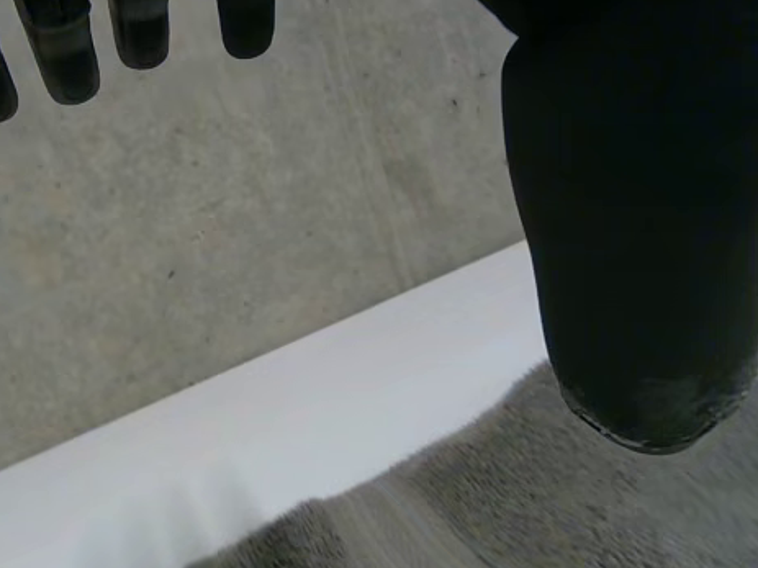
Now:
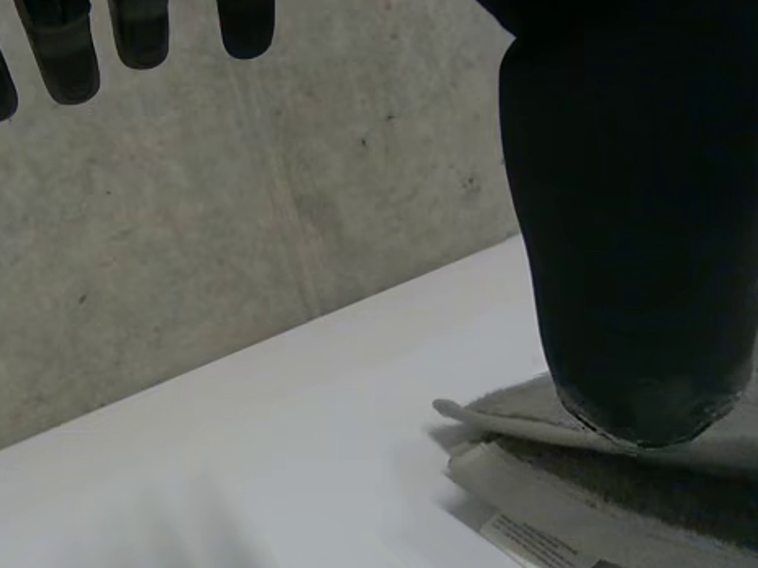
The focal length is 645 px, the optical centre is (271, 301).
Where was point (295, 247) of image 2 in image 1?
[385, 216]
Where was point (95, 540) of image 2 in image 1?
[221, 518]
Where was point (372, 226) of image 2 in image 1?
[464, 192]
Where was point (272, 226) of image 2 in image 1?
[361, 195]
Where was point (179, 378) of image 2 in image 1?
[270, 355]
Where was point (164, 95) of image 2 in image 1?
[249, 60]
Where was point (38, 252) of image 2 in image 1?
[126, 227]
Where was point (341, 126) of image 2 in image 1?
[431, 87]
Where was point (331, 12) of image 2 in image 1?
out of view
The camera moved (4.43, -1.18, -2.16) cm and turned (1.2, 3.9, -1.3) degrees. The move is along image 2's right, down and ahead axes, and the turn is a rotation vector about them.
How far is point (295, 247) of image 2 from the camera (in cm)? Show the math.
Match in image 1: (385, 216)
Lens distortion: small
Without the rotation = (385, 216) rotated by (-1.2, -3.9, 1.3) degrees = (342, 233)
Disparity in x = 342 - 295 = 47 px
Pixels from centre = 342 - 271 = 71 px
Depth = (focal length · move right - pixels from centre · move ahead) / disparity = (645 · 4.43 - 71 · (-2.16)) / 47 = (2857.35 - (-153.36)) / 47 = 3010.71 / 47 = 64.1 cm
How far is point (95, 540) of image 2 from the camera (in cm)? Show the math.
Match in image 1: (221, 518)
Lens distortion: small
Without the rotation = (221, 518) rotated by (-1.2, -3.9, 1.3) degrees = (171, 533)
Disparity in x = 171 - 95 = 76 px
Pixels from centre = 171 - 271 = -100 px
Depth = (focal length · move right - pixels from centre · move ahead) / disparity = (645 · 4.43 - (-100) · (-2.16)) / 76 = (2857.35 - 216) / 76 = 2641.35 / 76 = 34.8 cm
